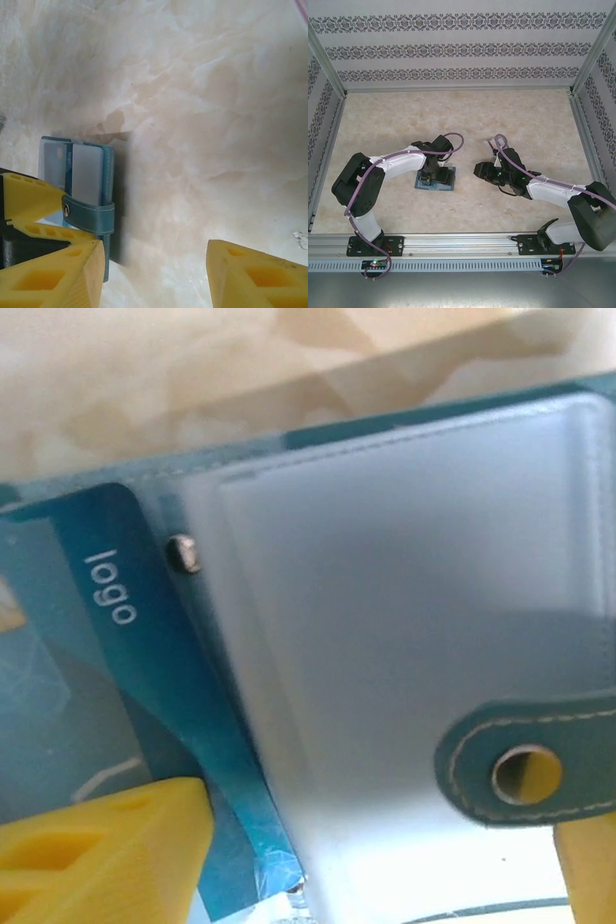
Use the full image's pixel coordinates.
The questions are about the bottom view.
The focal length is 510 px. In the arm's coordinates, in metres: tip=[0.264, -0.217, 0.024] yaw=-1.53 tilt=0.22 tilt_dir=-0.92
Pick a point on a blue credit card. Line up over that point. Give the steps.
Blue credit card: pixel (96, 640)
Where the gripper would land: (381, 804)
Error right in the image ~ -0.044 m
Error up in the image ~ 0.036 m
Image right, in the arm's axes = (cos(yaw), sin(yaw)) = (cos(-1.53), sin(-1.53)) = (0.041, -0.999)
Image up, in the arm's axes = (-sin(yaw), cos(yaw)) = (0.999, 0.041)
Move = error right * image right + error up * image up = -0.044 * (0.041, -0.999) + 0.036 * (0.999, 0.041) = (0.034, 0.045) m
New position = tip + move = (0.264, -0.217) + (0.034, 0.045) = (0.298, -0.172) m
Distance to move = sqrt(0.034**2 + 0.045**2) = 0.056 m
Lined up to begin with (within 0.02 m)? 0.056 >= 0.02, so no
